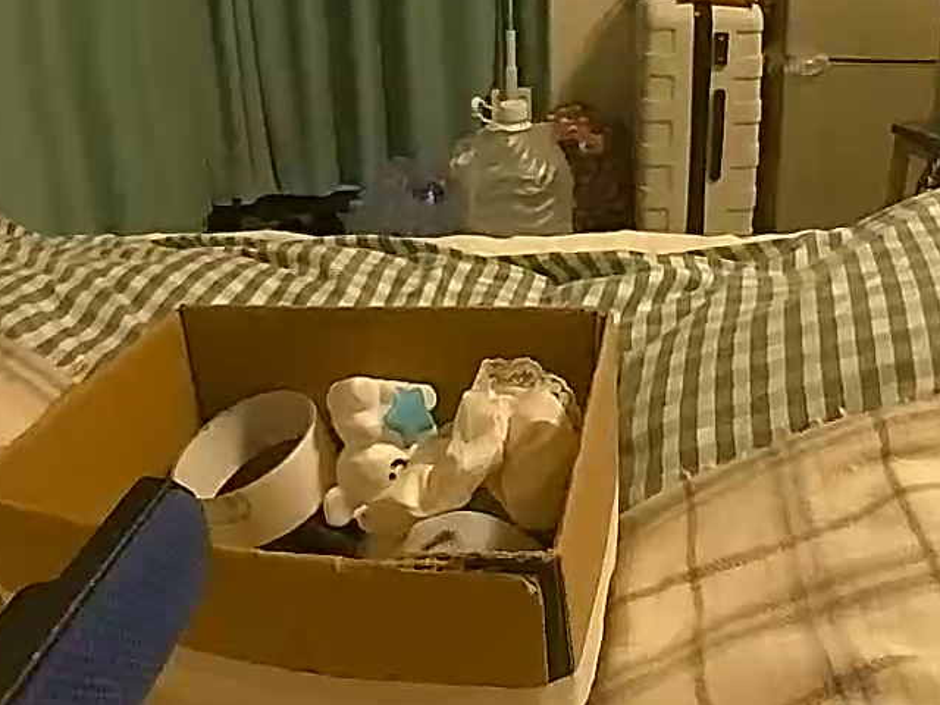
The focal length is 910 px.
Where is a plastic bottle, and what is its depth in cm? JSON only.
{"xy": [511, 179], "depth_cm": 181.6}
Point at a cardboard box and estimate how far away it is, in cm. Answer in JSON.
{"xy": [461, 664], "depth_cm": 24.4}
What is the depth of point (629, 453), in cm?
44.7
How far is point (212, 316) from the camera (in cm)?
41.9
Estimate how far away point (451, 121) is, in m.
2.462
